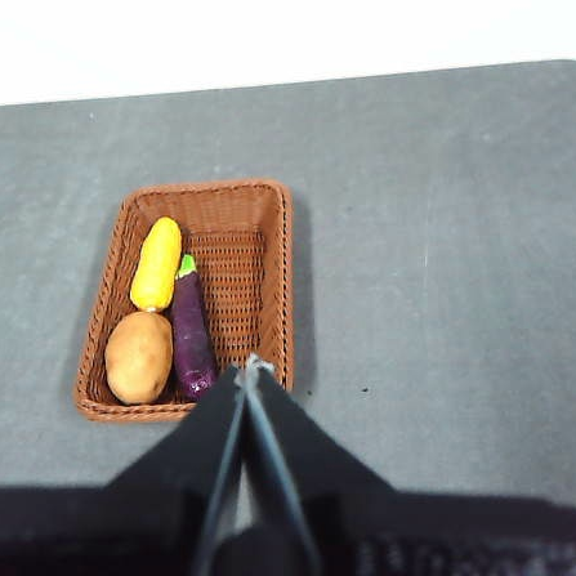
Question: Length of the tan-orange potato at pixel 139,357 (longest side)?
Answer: about 8.4 cm

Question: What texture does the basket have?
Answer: It has a woven, wicker-like texture.

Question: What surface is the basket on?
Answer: It is on a flat gray surface.

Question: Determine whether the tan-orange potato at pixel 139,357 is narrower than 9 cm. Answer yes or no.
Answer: yes

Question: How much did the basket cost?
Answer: Can't tell from the photo.

